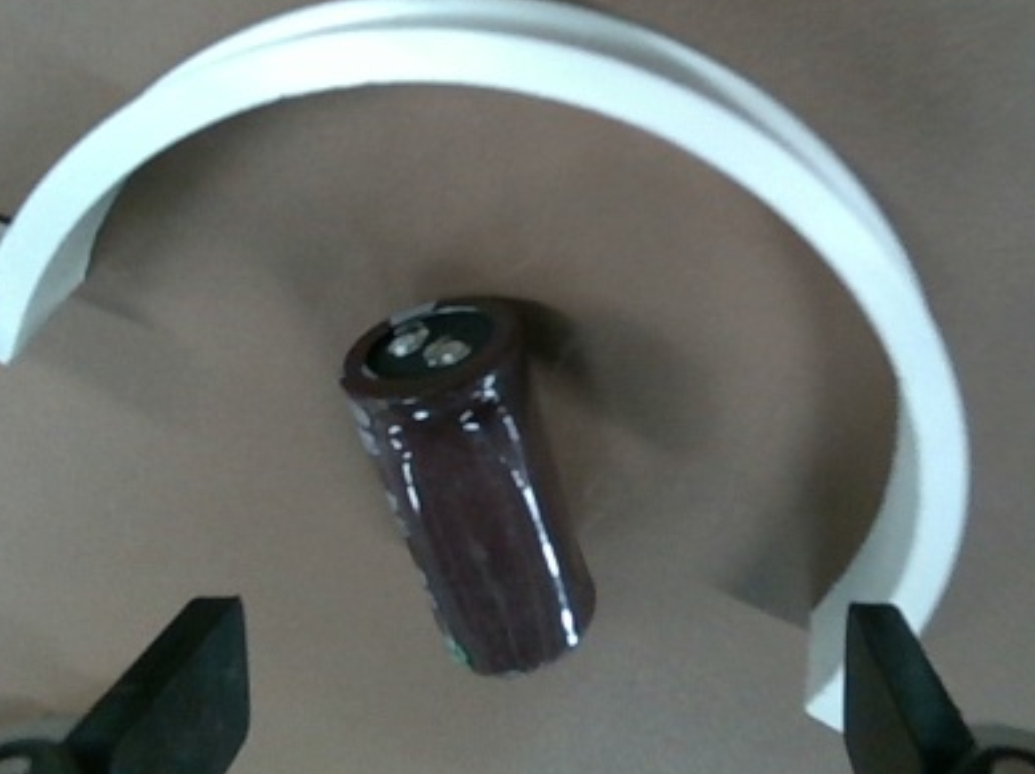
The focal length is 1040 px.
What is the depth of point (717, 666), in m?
0.22
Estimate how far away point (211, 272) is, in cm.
18.0
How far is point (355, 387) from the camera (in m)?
0.16
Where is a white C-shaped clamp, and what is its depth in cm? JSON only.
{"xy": [546, 59], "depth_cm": 13.2}
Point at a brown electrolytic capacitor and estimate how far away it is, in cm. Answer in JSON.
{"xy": [466, 488], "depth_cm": 16.4}
